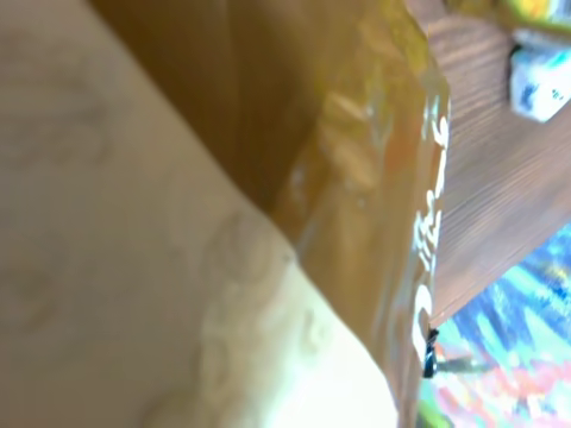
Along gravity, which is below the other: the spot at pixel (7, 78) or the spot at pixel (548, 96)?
The spot at pixel (548, 96).
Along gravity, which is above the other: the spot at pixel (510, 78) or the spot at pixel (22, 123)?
The spot at pixel (22, 123).
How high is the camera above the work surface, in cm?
About 11.4 centimeters.
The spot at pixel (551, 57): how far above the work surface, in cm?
About 2.0 centimeters.
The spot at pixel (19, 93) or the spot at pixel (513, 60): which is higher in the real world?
The spot at pixel (19, 93).
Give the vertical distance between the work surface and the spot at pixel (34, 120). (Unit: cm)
About 6.8 centimeters.
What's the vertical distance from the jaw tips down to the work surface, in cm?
About 6.9 centimeters.
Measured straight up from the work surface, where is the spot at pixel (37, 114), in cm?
About 6.8 centimeters.
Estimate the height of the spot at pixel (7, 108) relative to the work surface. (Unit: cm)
About 6.7 centimeters.
